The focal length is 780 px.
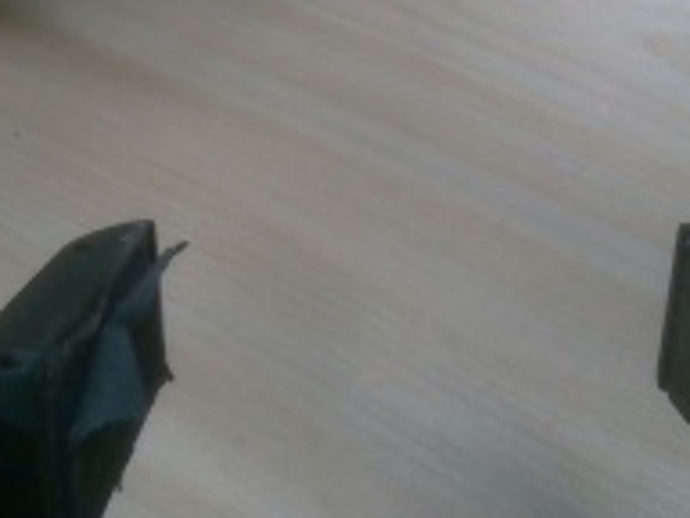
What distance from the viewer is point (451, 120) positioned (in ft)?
0.57

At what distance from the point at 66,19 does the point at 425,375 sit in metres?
0.13

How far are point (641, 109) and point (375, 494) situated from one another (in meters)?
0.10

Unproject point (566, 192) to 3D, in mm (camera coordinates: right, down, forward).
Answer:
(46, -14, 164)

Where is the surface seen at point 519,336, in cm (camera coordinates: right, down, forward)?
(3.3, 1.4, 14.8)

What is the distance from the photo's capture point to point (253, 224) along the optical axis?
0.537ft

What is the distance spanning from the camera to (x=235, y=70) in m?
0.18

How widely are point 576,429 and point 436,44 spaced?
0.315 ft

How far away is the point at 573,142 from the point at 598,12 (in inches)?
1.65

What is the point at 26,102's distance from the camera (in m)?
0.18

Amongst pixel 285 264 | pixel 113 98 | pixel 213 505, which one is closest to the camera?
pixel 213 505

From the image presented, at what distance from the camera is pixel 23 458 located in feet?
0.22

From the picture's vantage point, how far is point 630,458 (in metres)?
0.14

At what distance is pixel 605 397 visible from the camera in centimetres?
14.2

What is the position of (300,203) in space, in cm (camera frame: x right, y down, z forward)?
(-0.9, -1.2, 16.6)

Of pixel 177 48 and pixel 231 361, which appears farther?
pixel 177 48

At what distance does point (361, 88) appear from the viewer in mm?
181

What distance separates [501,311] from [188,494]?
0.217ft

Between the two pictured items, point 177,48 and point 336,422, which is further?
point 177,48

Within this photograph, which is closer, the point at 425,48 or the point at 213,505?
the point at 213,505

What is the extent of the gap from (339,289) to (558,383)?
0.04 m

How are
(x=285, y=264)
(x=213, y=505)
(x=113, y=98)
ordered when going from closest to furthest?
(x=213, y=505), (x=285, y=264), (x=113, y=98)

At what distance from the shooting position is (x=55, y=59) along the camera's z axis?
19.0cm
